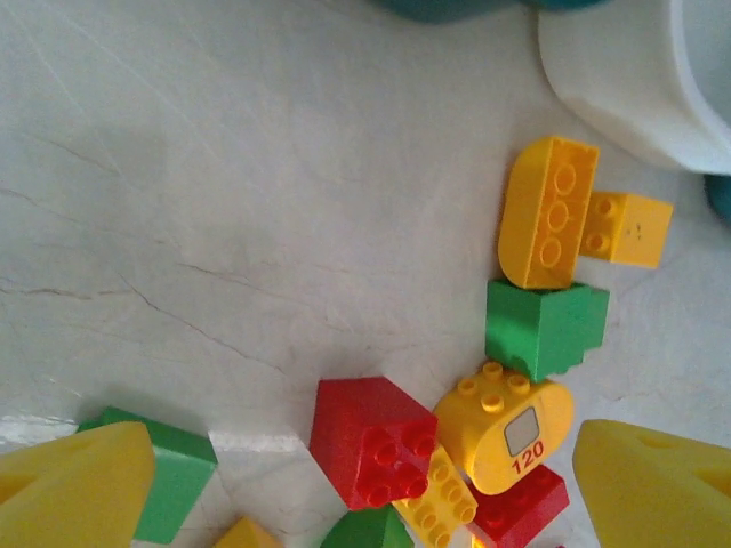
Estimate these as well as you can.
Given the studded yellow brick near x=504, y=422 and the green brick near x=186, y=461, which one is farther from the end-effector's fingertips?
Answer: The studded yellow brick
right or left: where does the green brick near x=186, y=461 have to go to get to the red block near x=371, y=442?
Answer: Right
